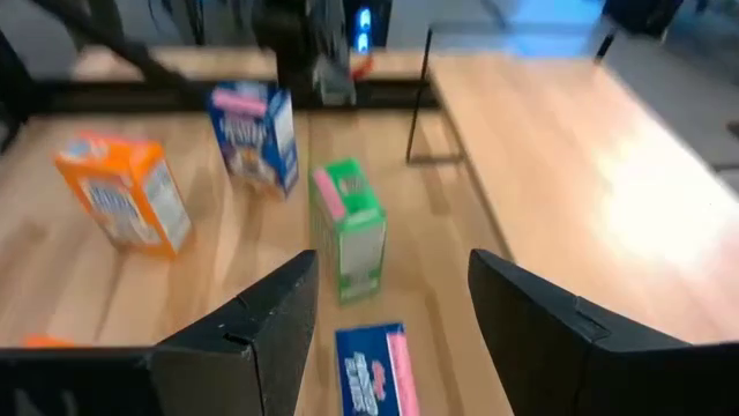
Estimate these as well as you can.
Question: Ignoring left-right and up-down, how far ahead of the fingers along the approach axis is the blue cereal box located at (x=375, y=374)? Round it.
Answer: 6 centimetres forward.

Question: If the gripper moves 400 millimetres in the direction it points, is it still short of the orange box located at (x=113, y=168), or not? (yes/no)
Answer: no

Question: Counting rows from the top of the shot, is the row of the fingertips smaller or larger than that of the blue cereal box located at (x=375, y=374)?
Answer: The row number is smaller for the fingertips.

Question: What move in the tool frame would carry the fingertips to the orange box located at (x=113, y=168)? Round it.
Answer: Move the gripper 21 centimetres left, 2 centimetres down and 19 centimetres forward.

